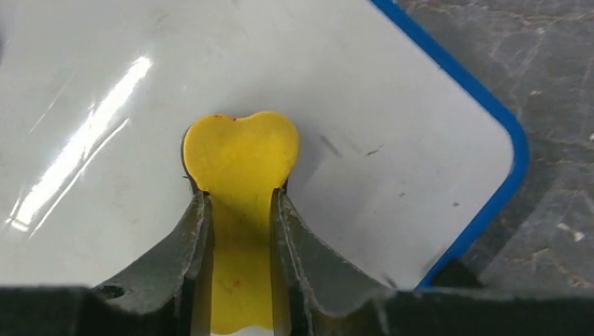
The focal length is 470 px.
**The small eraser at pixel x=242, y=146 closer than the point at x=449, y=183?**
yes

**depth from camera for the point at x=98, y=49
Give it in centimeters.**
The point at x=98, y=49 sits about 15.1 cm away.

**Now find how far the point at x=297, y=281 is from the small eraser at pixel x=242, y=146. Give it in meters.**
I'd say 0.070 m.

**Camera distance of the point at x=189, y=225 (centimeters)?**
Estimated at 11.2 cm.

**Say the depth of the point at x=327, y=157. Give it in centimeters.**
Close to 16.6 cm.

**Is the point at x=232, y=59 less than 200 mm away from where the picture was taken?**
yes

